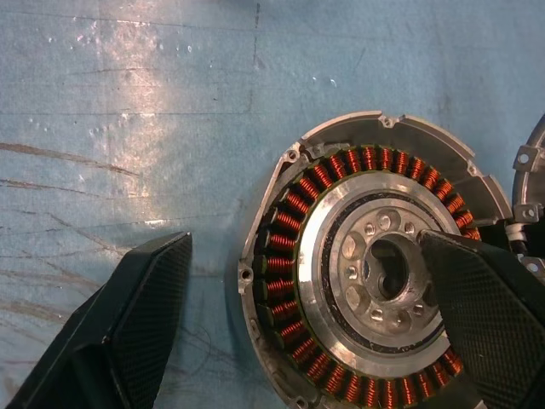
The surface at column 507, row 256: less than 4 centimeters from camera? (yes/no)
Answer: no
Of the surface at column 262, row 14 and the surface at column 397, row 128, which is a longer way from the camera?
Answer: surface at column 262, row 14
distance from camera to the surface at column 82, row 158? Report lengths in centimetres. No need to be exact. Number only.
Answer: 11
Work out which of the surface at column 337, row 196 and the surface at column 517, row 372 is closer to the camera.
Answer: surface at column 517, row 372
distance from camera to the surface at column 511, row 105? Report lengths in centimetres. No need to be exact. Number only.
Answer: 18
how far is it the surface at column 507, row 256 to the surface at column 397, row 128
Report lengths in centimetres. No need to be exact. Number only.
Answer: 5
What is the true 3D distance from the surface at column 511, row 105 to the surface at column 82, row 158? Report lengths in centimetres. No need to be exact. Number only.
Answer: 21
